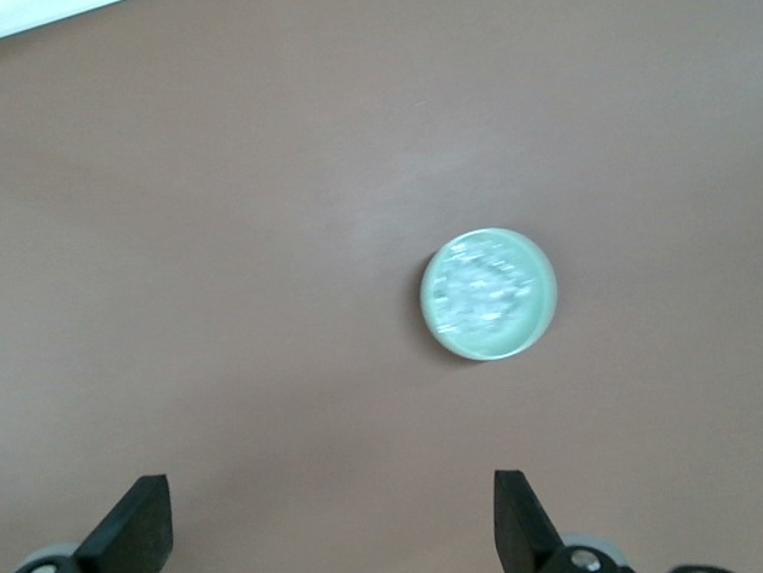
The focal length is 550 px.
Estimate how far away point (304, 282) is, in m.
0.605
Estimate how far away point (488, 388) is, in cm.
61.8
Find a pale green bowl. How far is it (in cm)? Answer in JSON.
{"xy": [486, 295], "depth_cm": 59.2}
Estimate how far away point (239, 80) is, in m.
0.602
